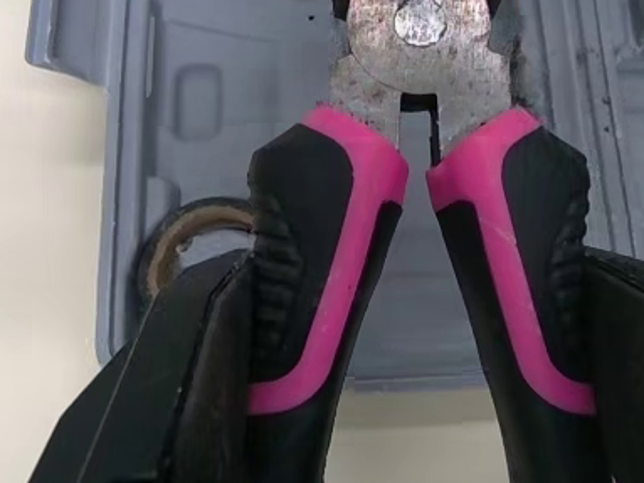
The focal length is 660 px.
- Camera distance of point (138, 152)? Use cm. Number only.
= 17.6
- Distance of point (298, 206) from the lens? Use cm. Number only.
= 9.4
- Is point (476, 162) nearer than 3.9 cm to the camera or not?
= No.
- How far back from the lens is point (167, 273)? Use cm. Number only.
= 17.4
